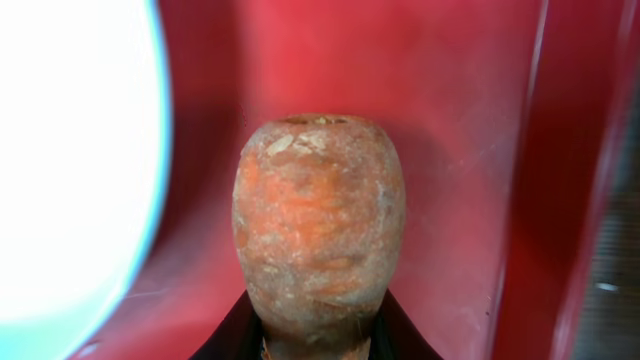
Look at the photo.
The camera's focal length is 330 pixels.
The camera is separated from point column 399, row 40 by 85 millimetres.
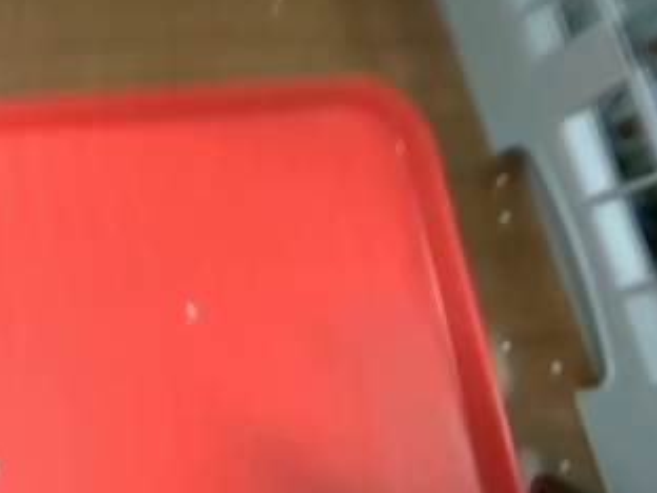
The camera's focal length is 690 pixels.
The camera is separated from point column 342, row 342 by 382 millimetres.
